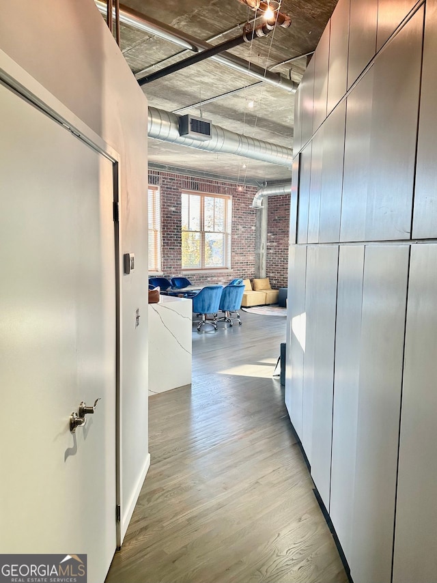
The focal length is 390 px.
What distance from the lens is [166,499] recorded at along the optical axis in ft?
8.66

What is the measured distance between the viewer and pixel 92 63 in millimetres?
1659

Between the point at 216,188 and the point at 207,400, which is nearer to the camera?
the point at 207,400

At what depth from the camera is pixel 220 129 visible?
237 inches

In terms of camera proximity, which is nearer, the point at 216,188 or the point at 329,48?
the point at 329,48

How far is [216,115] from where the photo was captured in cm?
617

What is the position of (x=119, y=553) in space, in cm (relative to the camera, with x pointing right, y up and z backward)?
(-55, -145, -216)

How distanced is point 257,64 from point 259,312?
6.82m

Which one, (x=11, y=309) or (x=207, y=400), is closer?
(x=11, y=309)

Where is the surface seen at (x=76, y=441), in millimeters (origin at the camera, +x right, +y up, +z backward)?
(-563, -593, -1547)

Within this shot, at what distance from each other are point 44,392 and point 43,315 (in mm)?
249

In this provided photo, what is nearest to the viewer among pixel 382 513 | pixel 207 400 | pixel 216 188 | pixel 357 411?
pixel 382 513

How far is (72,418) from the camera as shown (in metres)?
1.49

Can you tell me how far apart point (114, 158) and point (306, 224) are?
1807mm

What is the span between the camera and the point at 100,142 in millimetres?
1731

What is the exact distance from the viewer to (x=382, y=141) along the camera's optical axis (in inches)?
65.1

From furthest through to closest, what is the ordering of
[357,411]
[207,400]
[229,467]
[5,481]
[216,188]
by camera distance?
[216,188] > [207,400] > [229,467] > [357,411] > [5,481]

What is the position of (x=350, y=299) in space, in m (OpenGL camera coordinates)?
(0.69, -0.04, -2.04)

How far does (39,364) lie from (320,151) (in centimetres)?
237

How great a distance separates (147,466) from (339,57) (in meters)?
3.07

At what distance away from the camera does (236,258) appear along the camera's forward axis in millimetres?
11570

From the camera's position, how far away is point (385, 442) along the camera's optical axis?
157 cm

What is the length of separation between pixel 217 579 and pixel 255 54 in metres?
4.47
